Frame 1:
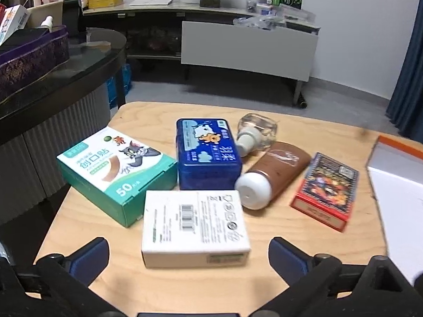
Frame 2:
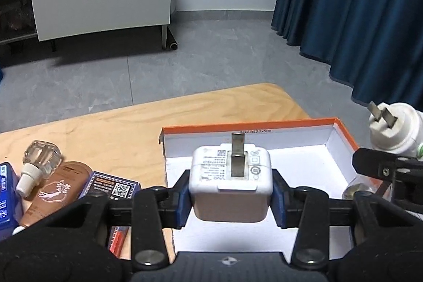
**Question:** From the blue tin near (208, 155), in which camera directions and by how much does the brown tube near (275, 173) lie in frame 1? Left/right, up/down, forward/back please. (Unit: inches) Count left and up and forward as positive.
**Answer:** (-2.4, -0.7, -0.4)

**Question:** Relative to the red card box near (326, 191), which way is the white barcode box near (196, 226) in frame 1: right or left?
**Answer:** left

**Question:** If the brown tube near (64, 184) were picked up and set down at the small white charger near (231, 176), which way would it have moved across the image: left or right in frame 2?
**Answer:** right

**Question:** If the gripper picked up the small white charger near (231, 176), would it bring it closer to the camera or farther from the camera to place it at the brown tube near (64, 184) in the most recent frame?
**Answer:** farther

